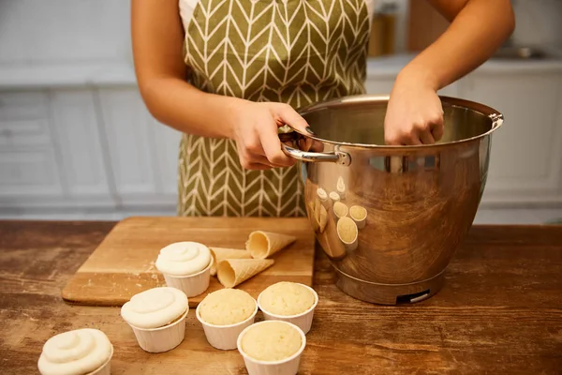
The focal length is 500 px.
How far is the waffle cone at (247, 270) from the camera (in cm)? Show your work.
Endpoints: (217, 264), (273, 264)
Actual span ≈ 10.3 cm
Apparent span = 273 − 217 = 56 px
Distance from the camera = focal length × actual span ÷ apparent span = 500 × 10.3 ÷ 56 = 92.0 cm
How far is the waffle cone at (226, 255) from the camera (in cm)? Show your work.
Endpoints: (212, 257), (251, 257)
Actual span ≈ 7.6 cm
Apparent span = 251 − 212 = 39 px
Distance from the camera = focal length × actual span ÷ apparent span = 500 × 7.6 ÷ 39 = 97.4 cm
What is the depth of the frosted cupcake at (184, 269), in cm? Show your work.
Endpoints: (155, 264), (212, 264)
Actual span ≈ 10.4 cm
Apparent span = 212 − 155 = 57 px
Distance from the camera = focal length × actual span ÷ apparent span = 500 × 10.4 ÷ 57 = 91.2 cm
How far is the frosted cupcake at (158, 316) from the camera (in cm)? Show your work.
Endpoints: (120, 312), (188, 312)
Actual span ≈ 10.5 cm
Apparent span = 188 − 120 = 68 px
Distance from the camera = focal length × actual span ÷ apparent span = 500 × 10.5 ÷ 68 = 77.2 cm
